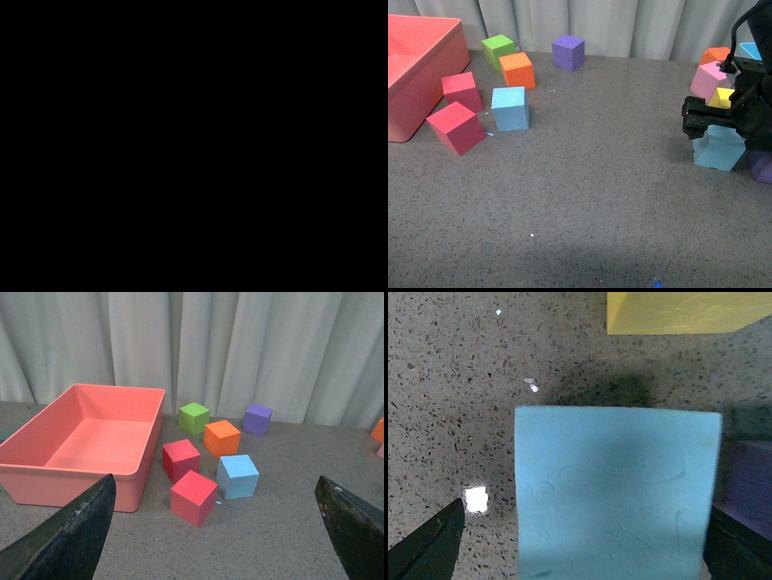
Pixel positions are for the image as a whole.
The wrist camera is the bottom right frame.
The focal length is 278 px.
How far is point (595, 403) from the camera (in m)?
0.126
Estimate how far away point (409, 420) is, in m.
0.134
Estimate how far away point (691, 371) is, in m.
0.121
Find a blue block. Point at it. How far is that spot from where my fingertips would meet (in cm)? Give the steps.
Where the fingertips would meet: at (571, 505), depth ≈ 10.0 cm
Blue block: at (615, 503), depth ≈ 7.4 cm
Forward = object depth − fingertip depth = 7.4 − 10.0 = -2.6 cm
Right of the fingertips ≈ 1.0 cm
Down from the fingertips ≈ -0.7 cm
Distance = √(forward² + right² + down²) = √((-2.6)² + 1.0² + (-0.7)²) = 2.9 cm
